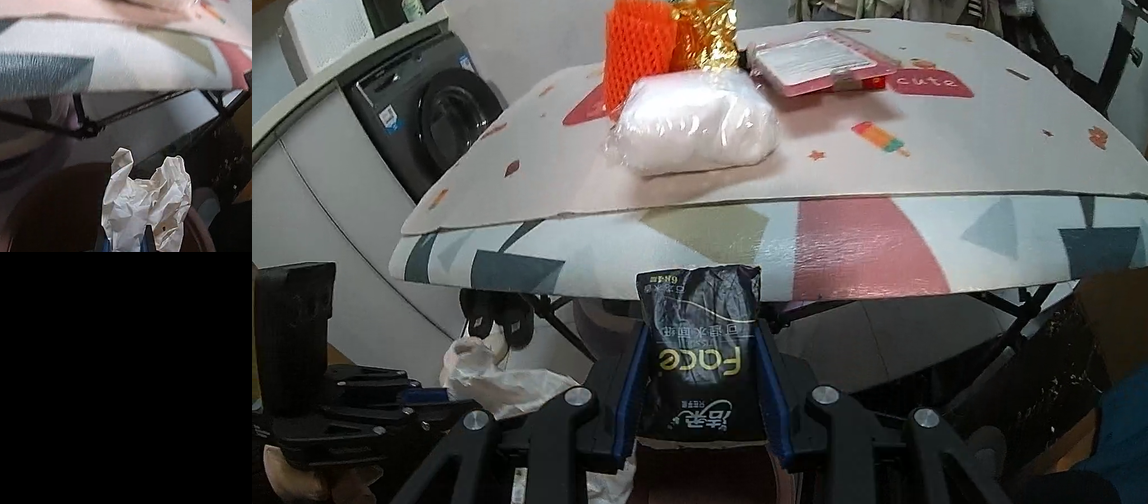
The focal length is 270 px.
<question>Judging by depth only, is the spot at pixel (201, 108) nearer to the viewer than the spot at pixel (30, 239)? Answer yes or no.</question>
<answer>no</answer>
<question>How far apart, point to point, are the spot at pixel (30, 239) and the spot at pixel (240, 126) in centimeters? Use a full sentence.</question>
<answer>The estimated distance from the spot at pixel (240, 126) to the spot at pixel (30, 239) is 102.8 cm.</answer>
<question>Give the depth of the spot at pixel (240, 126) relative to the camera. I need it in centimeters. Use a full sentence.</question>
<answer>The distance between the lens and the spot at pixel (240, 126) is 109.4 cm.</answer>
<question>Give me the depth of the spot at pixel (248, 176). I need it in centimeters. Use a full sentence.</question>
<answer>In camera coordinates, the spot at pixel (248, 176) has a depth of 96.2 cm.</answer>
